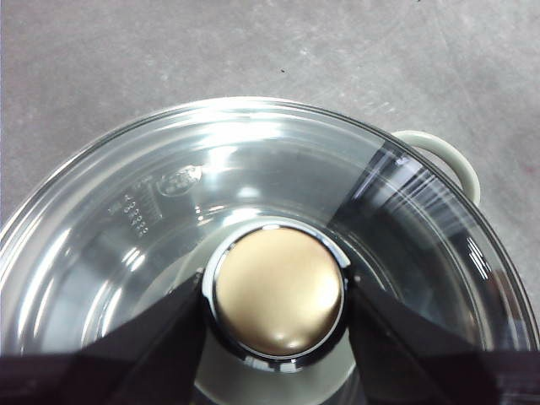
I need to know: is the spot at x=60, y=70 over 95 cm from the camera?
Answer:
No
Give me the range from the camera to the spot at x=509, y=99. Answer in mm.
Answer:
425 mm
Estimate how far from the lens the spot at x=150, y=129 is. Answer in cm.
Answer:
20.4 cm
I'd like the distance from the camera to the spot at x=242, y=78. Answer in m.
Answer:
0.402 m
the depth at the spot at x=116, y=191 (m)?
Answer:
0.198 m
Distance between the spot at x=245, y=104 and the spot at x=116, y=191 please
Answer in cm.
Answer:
8.4 cm
